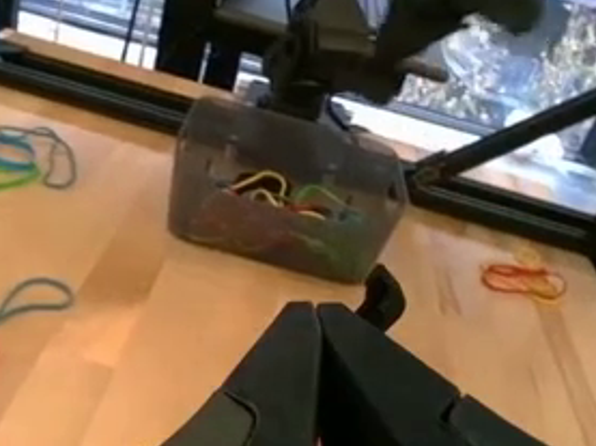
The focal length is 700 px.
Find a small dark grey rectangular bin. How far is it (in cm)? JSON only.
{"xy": [300, 179], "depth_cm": 67.4}
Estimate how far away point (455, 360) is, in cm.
53.5
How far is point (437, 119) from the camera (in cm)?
343.7
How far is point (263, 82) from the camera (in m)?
0.805
